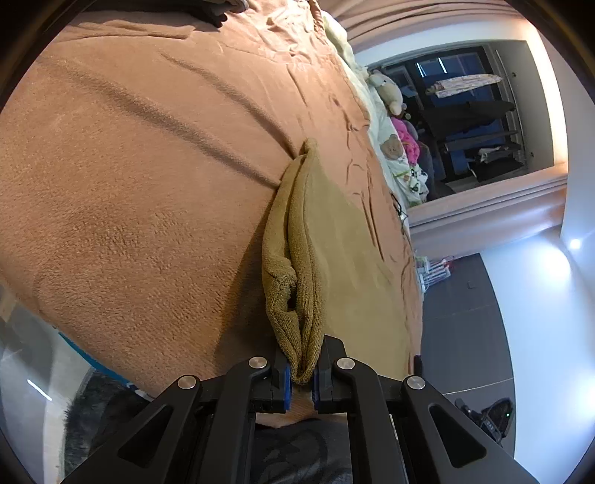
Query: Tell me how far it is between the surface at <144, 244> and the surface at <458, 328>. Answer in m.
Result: 2.091 m.
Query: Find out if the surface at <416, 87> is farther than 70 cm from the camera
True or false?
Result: True.
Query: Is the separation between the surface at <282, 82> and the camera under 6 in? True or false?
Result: False.
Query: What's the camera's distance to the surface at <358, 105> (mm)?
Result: 793 mm.
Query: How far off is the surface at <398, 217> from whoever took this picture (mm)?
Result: 953 mm.
